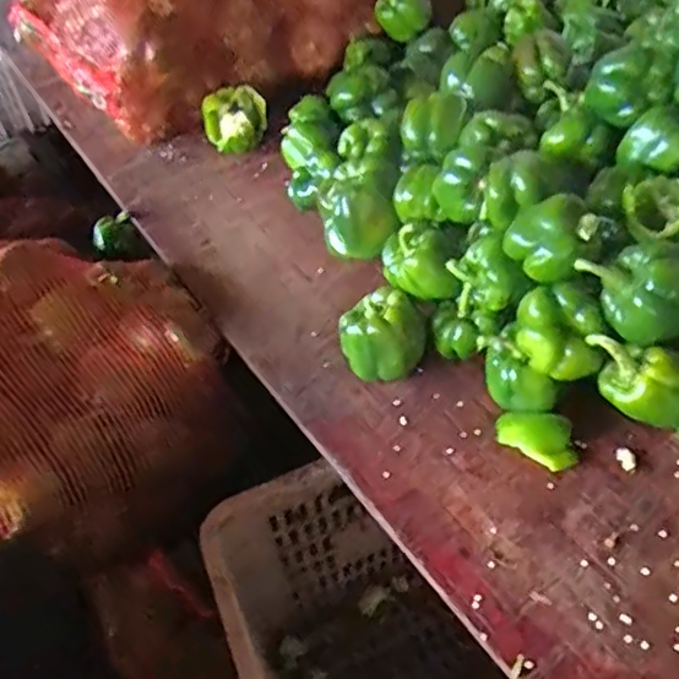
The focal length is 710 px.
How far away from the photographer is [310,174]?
34.06 inches

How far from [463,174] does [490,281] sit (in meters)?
0.110

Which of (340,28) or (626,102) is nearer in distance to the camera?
(626,102)

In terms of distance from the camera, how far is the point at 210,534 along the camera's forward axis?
2.144 feet

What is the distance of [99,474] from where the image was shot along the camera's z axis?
65.7 centimetres

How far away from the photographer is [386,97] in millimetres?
918

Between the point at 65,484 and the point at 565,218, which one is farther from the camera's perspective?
the point at 65,484

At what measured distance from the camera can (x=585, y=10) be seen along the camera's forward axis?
35.95 inches

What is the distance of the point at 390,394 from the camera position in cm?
66.8

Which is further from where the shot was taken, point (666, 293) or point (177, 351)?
point (177, 351)

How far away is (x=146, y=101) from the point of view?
0.944 metres

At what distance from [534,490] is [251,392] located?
1.028 ft

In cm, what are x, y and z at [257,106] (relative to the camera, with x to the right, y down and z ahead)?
(-11.3, -32.4, 98.3)

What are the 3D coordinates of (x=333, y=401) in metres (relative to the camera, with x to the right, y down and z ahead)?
(-0.005, 0.058, 0.669)

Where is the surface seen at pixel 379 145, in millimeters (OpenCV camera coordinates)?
(47, -231, 842)

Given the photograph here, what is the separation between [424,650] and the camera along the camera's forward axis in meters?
0.817

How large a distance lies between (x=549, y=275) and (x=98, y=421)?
426 millimetres

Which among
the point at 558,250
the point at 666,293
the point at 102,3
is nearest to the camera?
the point at 666,293

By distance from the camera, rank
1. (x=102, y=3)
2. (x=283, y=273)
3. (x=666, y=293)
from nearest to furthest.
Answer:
1. (x=666, y=293)
2. (x=283, y=273)
3. (x=102, y=3)

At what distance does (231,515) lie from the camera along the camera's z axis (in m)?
0.659

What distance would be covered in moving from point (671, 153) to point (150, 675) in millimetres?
660

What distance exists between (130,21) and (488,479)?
77.3 cm

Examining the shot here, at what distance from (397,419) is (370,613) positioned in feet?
1.068
